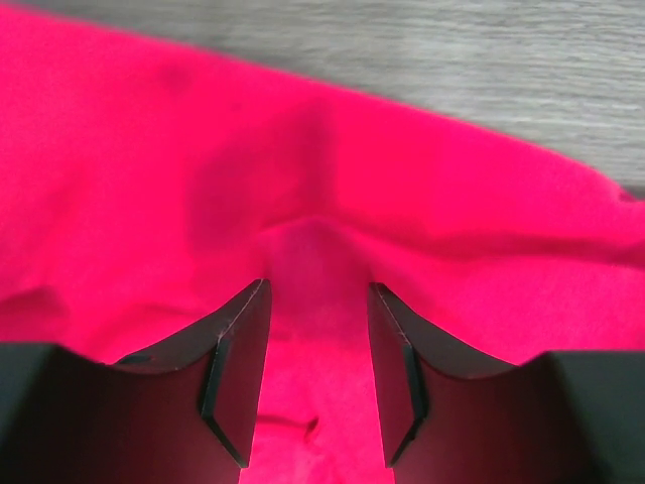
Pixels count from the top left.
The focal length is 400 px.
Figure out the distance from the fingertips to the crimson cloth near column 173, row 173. Close to 6.6 cm.
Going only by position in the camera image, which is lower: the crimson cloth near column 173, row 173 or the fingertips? The fingertips are lower in the camera image.
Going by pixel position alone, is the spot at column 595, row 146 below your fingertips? No.
